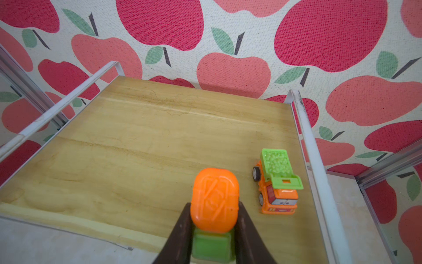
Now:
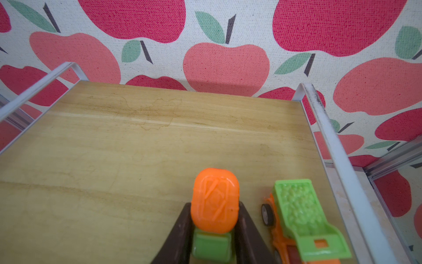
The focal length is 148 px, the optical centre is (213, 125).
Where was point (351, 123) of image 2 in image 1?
[342, 132]
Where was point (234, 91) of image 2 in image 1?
[239, 96]
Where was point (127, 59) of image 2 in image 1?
[150, 61]
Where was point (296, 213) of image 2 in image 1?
[273, 166]
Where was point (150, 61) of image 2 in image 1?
[169, 65]
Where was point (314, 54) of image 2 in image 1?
[308, 68]
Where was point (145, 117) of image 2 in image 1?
[170, 106]
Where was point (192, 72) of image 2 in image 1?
[204, 76]
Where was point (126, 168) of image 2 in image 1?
[158, 139]
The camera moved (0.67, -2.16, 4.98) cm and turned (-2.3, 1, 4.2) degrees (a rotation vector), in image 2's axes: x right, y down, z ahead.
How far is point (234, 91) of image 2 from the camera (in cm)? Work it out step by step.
In image 1: (239, 96)
Lens distortion: small
Corrected for the turn = (239, 96) rotated by (2.3, -1, -4.2) degrees = (234, 88)
Parallax in y = 88 - 91 = -3 px, too small to triangulate
Estimated depth ≈ 36.3 cm
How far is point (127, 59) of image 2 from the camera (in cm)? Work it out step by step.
In image 1: (150, 61)
Lens distortion: small
Corrected for the turn = (150, 61) rotated by (2.3, -1, -4.2) degrees = (141, 58)
Parallax in x = 141 - 127 = 14 px
Pixels from centre = 141 - 213 = -72 px
Depth = (focal length * move right - pixels from centre * move ahead) / parallax = (148 * 0.67 - (-72) * 4.98) / 14 = (99.16 - (-358.56)) / 14 = 457.72 / 14 = 32.7 cm
